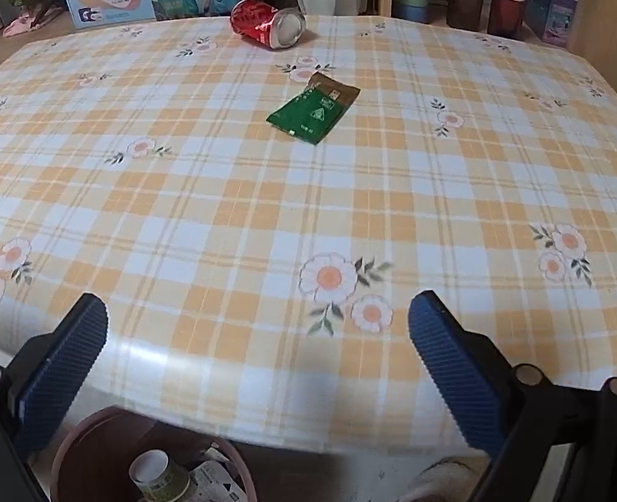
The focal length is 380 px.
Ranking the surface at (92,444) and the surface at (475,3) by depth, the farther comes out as the surface at (475,3).
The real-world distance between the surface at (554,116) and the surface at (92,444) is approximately 72.8 centimeters.
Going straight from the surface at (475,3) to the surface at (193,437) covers 92.0 centimeters.
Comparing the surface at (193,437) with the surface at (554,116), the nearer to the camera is the surface at (554,116).
